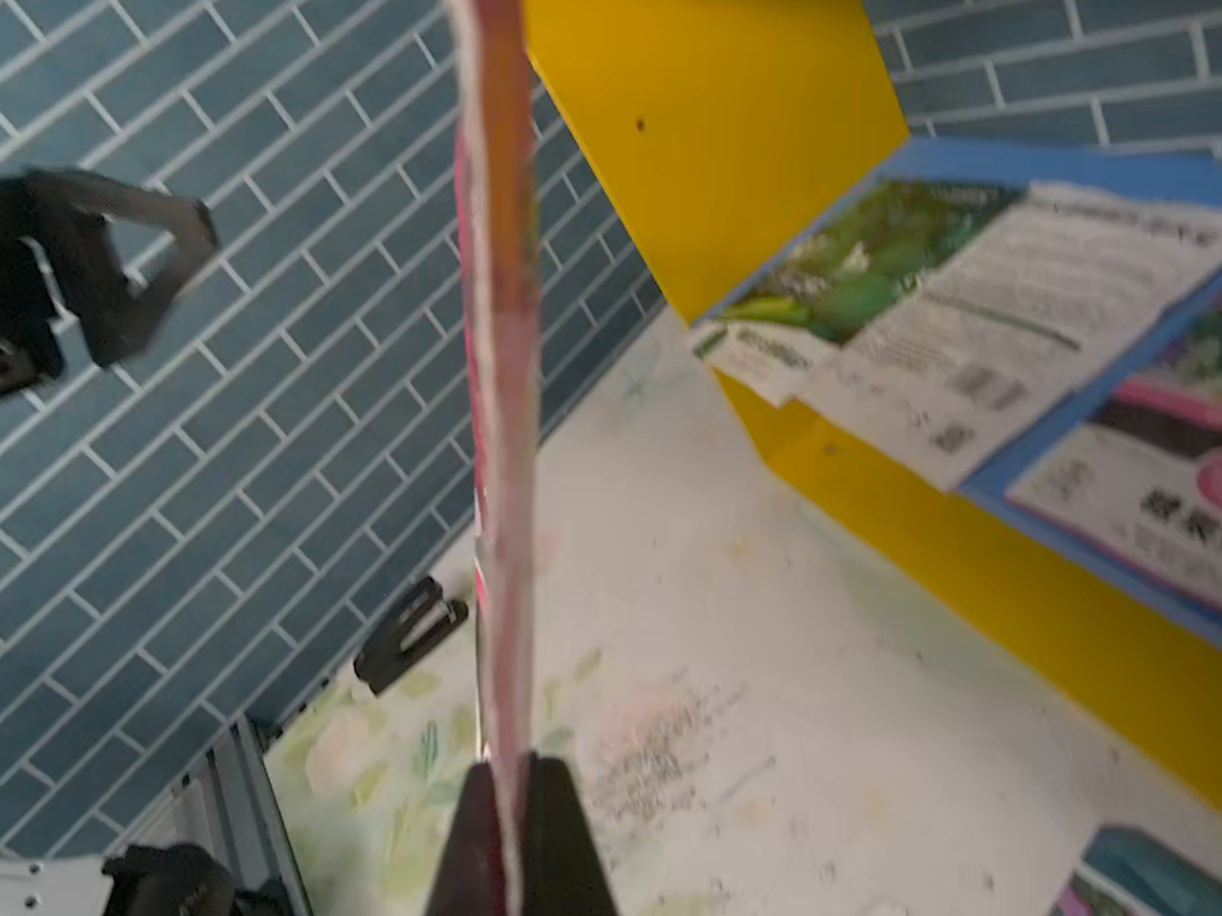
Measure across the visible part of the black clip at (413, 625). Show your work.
Actual size ≈ 9.8 cm
Edges: (358, 677), (445, 597)
Apparent size = sqrt((445 - 358)^2 + (677 - 597)^2) = 118 px
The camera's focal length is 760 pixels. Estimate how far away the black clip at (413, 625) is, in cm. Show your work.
Depth = focal length * actual size / apparent size = 760 * 9.8 / 118 = 63.1 cm
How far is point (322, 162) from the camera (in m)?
0.729
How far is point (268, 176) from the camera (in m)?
0.707
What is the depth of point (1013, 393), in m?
0.336
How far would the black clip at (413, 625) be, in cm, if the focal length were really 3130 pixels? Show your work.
Depth = focal length * actual size / apparent size = 3130 * 9.8 / 118 = 259.9 cm
